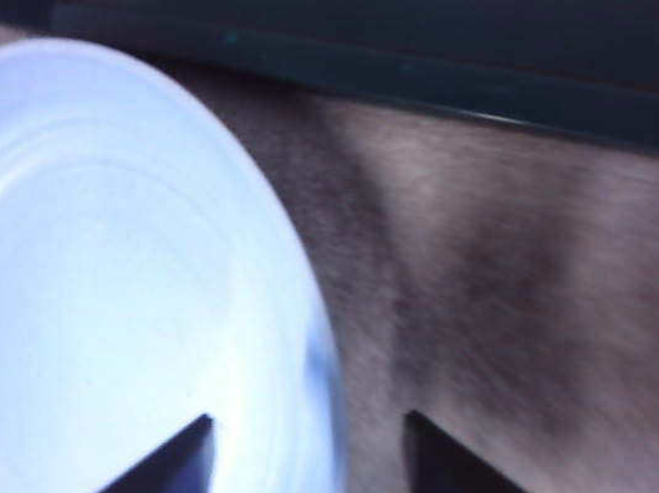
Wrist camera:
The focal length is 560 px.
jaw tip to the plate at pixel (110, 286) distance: 8.7 cm
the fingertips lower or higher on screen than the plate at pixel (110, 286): lower
